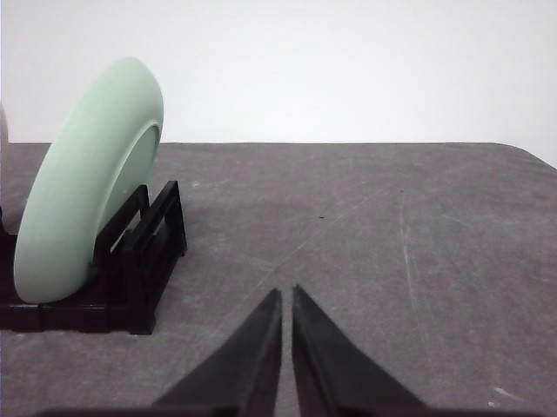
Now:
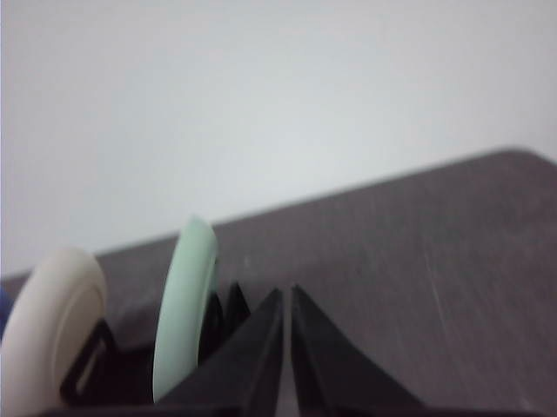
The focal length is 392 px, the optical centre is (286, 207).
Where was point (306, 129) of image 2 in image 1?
[299, 59]
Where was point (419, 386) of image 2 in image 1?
[372, 346]
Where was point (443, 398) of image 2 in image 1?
[400, 365]
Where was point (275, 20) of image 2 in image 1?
out of view
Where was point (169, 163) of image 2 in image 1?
[129, 54]
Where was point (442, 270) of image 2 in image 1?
[417, 235]
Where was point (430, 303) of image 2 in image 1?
[398, 264]
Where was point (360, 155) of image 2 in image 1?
[349, 107]
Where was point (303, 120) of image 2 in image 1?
[298, 47]
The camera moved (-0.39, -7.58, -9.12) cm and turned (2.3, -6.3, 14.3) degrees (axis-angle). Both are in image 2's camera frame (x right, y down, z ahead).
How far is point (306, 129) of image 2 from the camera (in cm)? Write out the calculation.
Match in image 1: (299, 59)
Lens distortion: small
Without the rotation = (299, 59) rotated by (-2.3, 6.3, -14.3) degrees = (307, 72)
Disparity in y = 72 − 129 = -57 px
Pixels from centre = 72 − 207 = -135 px
Depth = (focal length × move down − pixels from centre × move ahead) ÷ disparity = (392 × (-7.58) − (-135) × (-9.12)) ÷ (-57) = (-2971.36 − 1231.2) ÷ (-57) = -4202.56 ÷ (-57) = 73.7 cm
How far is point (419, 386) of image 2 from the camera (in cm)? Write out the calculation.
Match in image 1: (372, 346)
Lens distortion: small
Without the rotation = (372, 346) rotated by (-2.3, 6.3, -14.3) degrees = (455, 337)
Disparity in y = 337 − 386 = -49 px
Pixels from centre = 337 − 207 = 130 px
Depth = (focal length × move down − pixels from centre × move ahead) ÷ disparity = (392 × (-7.58) − 130 × (-9.12)) ÷ (-49) = (-2971.36 − (-1185.6)) ÷ (-49) = -1785.76 ÷ (-49) = 36.4 cm
